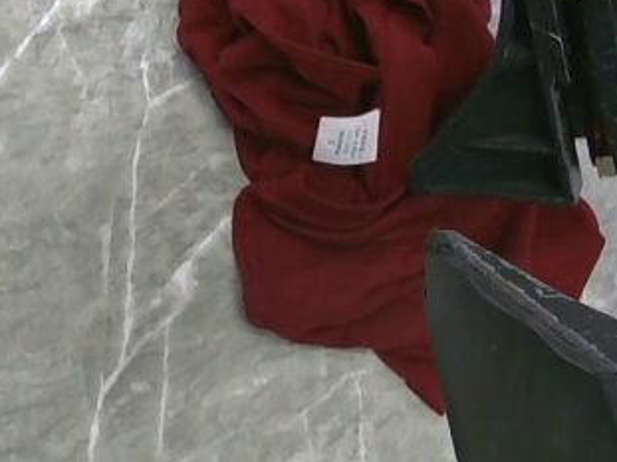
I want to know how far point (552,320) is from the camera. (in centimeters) Maybe 10.2 centimeters.
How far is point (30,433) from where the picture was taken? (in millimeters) Somewhere near 327 millimeters.
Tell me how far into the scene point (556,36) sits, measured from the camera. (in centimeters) About 29.6 centimeters from the camera.
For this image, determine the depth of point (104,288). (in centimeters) Roughly 35.9 centimeters from the viewpoint.
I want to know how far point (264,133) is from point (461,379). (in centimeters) My estimate is 27.0 centimeters.
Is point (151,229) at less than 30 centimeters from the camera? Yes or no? no
